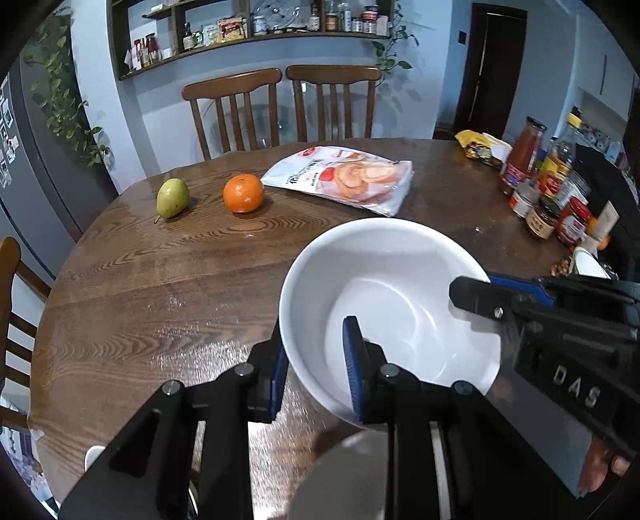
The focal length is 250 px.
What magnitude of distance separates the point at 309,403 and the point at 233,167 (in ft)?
1.429

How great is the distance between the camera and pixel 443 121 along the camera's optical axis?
271.7cm

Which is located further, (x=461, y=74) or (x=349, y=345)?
(x=461, y=74)

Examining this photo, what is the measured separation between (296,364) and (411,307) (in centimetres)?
9.2

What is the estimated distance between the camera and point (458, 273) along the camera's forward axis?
13.1cm

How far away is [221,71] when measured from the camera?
0.846 metres

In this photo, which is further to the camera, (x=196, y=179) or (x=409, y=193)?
(x=196, y=179)

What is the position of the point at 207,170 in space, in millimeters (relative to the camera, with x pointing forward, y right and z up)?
(443, -235, 188)

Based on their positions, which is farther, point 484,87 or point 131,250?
point 484,87

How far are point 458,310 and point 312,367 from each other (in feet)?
0.303

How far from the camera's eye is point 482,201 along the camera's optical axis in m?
0.382

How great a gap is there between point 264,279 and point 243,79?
3.169 feet

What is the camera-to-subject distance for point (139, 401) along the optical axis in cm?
17.1

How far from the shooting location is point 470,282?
0.115 m

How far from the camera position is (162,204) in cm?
31.6

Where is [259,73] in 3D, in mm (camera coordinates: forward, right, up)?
(774, -257, 780)

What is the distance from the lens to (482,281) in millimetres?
109

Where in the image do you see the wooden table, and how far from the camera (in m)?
(160,300), 0.251 m
